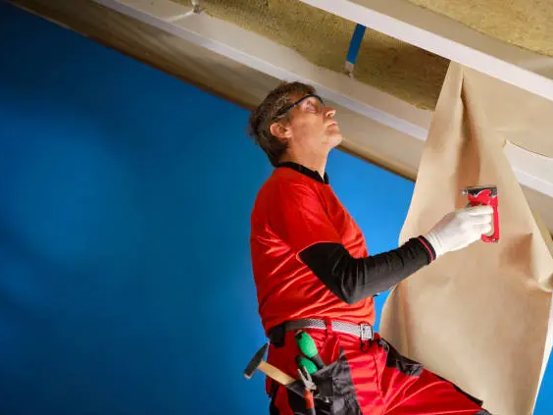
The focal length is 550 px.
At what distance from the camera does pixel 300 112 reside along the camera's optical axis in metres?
1.39

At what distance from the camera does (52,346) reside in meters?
1.72

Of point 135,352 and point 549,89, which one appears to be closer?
point 549,89

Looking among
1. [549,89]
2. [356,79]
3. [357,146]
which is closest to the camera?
[549,89]

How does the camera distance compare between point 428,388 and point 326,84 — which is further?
point 326,84

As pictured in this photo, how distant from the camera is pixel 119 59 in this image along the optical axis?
193 centimetres

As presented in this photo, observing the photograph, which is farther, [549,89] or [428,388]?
[428,388]

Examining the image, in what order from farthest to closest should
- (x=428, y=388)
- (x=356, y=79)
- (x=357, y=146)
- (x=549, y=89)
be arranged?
(x=357, y=146), (x=356, y=79), (x=428, y=388), (x=549, y=89)

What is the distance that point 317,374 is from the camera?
1111mm

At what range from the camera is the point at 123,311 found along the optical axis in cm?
176

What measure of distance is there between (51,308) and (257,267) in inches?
33.2

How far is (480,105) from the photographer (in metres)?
1.31

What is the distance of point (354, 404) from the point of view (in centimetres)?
113

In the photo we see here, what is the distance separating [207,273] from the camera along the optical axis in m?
1.80

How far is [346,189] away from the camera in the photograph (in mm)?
1892

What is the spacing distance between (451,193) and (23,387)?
1395mm

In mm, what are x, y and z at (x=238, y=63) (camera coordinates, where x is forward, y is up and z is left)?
(1725, 454, 119)

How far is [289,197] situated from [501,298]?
605 millimetres

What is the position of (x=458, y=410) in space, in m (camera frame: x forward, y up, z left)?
(1.22, -0.45, -0.40)

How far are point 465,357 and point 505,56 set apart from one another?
763mm

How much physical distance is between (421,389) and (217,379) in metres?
0.73

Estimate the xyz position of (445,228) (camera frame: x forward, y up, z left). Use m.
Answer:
(1.08, -0.04, -0.33)

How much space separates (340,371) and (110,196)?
106cm
